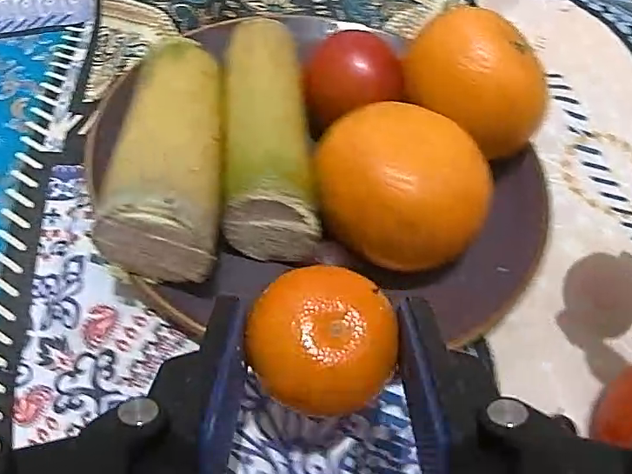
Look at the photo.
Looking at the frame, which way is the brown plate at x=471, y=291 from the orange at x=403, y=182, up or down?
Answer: Down.
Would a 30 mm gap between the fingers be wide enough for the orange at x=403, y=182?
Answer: No.
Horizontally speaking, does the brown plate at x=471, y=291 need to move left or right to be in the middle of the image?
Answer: Left.
